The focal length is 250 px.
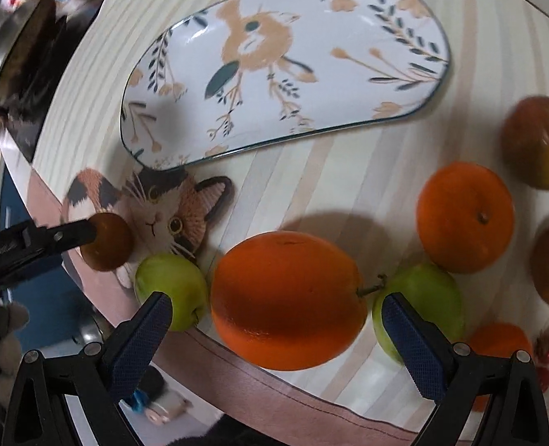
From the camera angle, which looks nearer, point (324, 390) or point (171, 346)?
point (324, 390)

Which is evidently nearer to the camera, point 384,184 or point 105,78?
point 384,184

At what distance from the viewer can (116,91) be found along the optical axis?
21.1 centimetres

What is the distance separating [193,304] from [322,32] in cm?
20.3

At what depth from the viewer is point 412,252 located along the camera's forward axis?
13.3cm

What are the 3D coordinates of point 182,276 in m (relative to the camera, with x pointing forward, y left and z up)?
(0.154, 0.059, -0.034)

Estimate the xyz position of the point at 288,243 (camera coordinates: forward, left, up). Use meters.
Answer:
(0.115, -0.006, -0.009)

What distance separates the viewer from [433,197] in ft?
0.36

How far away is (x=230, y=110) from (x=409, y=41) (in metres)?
0.13

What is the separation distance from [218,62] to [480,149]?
19.2 cm

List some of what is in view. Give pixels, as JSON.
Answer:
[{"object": "big orange", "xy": [286, 300]}]

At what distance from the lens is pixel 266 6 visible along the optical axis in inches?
5.81

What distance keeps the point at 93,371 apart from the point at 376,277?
144 mm

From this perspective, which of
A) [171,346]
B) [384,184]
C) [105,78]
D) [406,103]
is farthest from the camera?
[105,78]

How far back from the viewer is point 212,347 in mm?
174

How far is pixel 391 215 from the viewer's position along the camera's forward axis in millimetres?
136

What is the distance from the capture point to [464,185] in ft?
0.32

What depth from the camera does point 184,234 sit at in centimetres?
17.9
